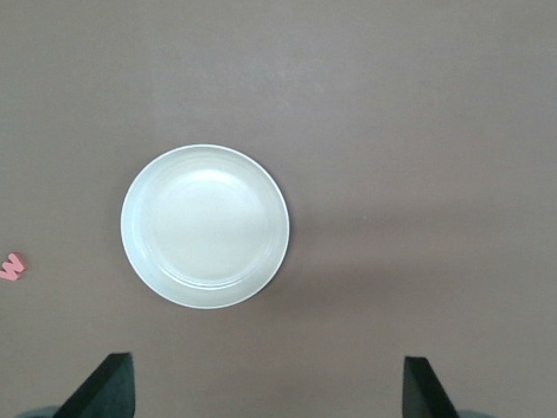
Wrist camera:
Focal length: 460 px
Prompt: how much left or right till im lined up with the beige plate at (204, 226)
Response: 106 mm to the left

